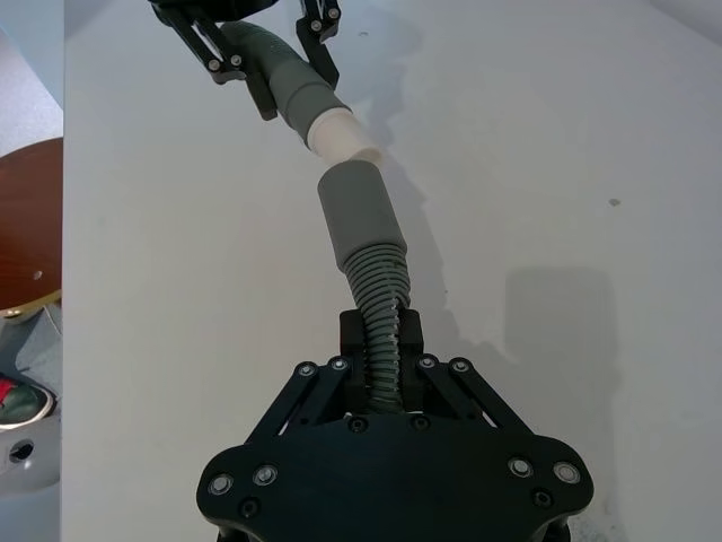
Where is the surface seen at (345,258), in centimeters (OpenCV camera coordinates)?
(-0.7, -0.5, 17.8)

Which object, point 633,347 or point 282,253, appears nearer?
point 633,347

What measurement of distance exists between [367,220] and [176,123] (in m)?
0.28

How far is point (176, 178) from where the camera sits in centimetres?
33.8

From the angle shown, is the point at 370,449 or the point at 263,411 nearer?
the point at 370,449

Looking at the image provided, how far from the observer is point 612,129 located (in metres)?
0.33

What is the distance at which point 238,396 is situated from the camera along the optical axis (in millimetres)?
227

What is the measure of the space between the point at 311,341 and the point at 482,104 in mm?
245

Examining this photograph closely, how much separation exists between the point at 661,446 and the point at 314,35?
0.25m

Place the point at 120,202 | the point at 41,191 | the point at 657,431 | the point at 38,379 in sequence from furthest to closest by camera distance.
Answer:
1. the point at 38,379
2. the point at 41,191
3. the point at 120,202
4. the point at 657,431

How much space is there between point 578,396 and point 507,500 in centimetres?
13.0

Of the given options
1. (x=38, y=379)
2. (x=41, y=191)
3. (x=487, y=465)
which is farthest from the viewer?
(x=38, y=379)

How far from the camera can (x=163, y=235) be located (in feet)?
1.01

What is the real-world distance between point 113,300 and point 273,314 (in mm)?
109

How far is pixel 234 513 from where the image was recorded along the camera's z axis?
0.10m

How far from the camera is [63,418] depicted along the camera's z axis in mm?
233

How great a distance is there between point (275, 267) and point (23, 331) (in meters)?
1.28

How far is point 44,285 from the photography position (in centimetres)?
62.6

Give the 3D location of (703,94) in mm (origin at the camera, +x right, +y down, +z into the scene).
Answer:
(257, -134, 332)

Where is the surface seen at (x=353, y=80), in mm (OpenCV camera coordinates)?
(-9, -172, 400)

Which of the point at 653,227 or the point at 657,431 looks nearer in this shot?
the point at 657,431

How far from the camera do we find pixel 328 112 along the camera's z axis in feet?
0.65

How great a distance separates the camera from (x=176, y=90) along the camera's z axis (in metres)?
0.41
